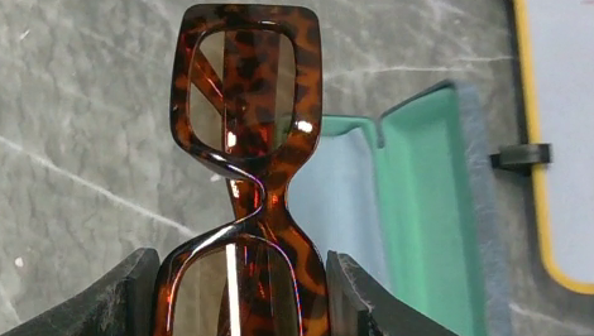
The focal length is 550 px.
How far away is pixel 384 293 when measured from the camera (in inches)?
4.33

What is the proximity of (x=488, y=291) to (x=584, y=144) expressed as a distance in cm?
15.8

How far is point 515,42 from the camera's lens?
1.403ft

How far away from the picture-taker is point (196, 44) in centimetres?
17.3

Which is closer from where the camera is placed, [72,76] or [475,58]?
[72,76]

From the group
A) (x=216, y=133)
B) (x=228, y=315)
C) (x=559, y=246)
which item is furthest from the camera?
(x=559, y=246)

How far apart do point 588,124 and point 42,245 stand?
33.4cm

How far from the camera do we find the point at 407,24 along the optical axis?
15.27 inches

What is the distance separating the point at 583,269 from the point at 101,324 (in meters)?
0.329

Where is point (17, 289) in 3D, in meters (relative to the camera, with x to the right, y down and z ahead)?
(-0.132, 0.057, 0.248)

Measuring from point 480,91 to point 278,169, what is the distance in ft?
0.952

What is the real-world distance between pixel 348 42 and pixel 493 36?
127 mm

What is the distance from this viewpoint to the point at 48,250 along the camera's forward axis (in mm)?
258

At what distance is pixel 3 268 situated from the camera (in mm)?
248

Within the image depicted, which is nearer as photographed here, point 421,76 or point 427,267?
point 427,267

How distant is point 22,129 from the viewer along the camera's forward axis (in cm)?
26.7

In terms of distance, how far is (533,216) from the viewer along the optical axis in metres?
0.394

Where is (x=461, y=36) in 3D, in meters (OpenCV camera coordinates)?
(0.118, -0.094, 0.407)

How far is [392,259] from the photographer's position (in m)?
0.316

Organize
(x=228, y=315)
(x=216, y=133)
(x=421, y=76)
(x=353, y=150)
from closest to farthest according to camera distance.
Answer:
1. (x=228, y=315)
2. (x=216, y=133)
3. (x=353, y=150)
4. (x=421, y=76)

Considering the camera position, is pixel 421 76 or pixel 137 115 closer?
pixel 137 115

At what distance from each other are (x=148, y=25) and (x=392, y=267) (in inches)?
7.64

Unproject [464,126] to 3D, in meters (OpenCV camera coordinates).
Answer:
(0.081, -0.020, 0.274)
